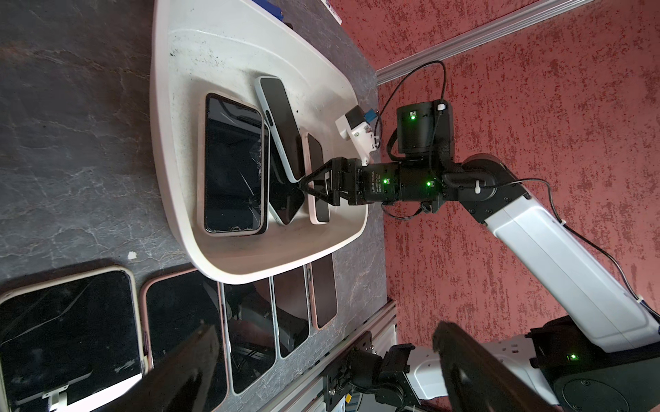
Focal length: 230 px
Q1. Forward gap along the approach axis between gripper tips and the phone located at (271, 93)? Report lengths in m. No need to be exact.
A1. 0.32

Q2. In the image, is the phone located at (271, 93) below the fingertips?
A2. Nope.

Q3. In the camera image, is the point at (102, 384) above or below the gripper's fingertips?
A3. Below.

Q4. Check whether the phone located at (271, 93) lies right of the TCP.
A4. Nope.

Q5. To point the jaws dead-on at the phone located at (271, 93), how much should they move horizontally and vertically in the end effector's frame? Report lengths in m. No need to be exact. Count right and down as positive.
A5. [-0.08, -0.07]

